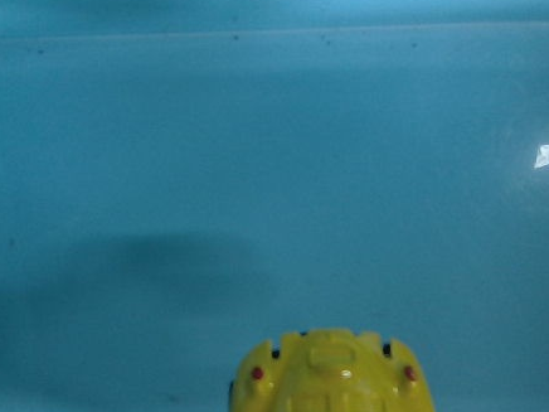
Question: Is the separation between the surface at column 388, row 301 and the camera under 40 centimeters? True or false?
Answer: true

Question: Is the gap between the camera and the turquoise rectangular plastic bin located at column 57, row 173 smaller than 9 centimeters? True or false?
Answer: false

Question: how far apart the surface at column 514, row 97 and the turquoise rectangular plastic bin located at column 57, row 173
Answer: 14.9 centimeters

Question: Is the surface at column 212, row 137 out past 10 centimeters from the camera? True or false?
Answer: true

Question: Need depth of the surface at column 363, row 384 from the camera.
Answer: 11.7 centimeters

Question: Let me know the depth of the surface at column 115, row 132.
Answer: 18.8 centimeters

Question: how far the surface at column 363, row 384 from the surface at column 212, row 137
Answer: 10.0 centimeters

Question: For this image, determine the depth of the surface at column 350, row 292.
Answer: 19.8 centimeters

